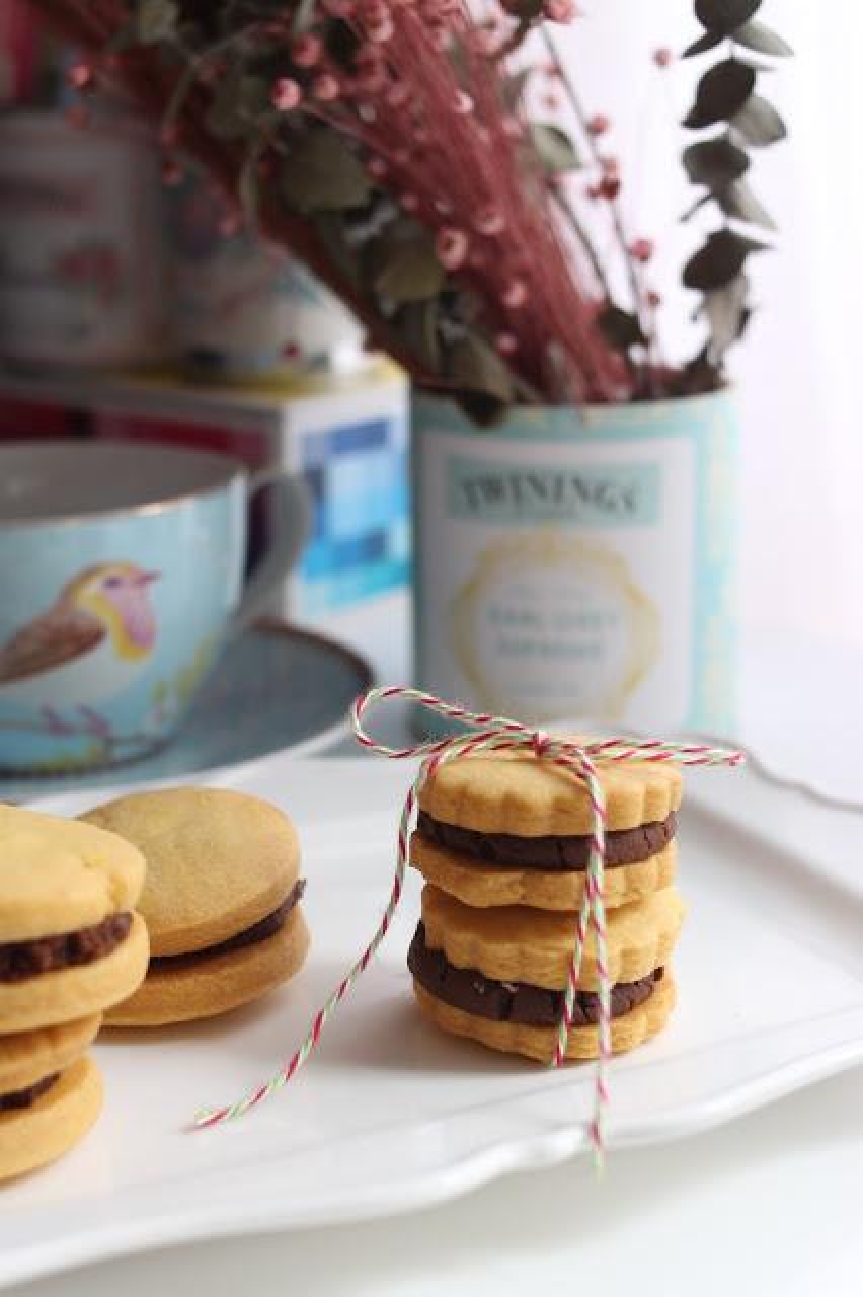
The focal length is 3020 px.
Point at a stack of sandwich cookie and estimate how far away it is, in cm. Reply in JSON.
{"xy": [535, 902], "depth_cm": 54.1}
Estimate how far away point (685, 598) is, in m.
0.733
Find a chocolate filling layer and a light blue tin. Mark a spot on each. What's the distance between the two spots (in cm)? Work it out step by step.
Chocolate filling layer: pixel (550, 846), depth: about 53.9 cm
Light blue tin: pixel (580, 562), depth: about 72.4 cm
Difference across the image: about 5.8 cm
Depth difference = 72.4 - 53.9 = 18.5 cm
Straight-line distance = sqrt(difference across the image^2 + depth difference^2) = sqrt(5.8^2 + 18.5^2) = 19.4 cm
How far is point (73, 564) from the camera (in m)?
0.722
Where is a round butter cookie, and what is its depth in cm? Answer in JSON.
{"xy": [543, 831], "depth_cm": 53.7}
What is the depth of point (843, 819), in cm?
65.9
